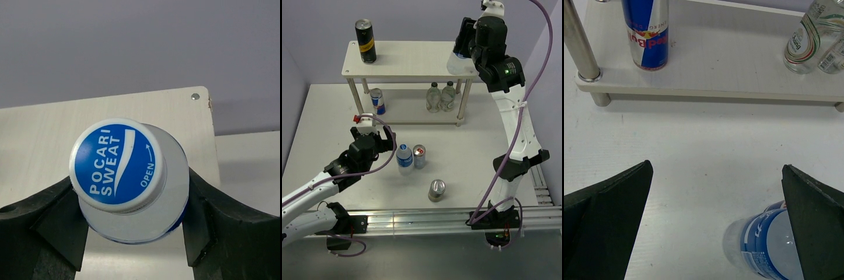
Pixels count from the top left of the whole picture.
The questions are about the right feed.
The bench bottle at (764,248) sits 9.3 cm from the gripper's fingertips.
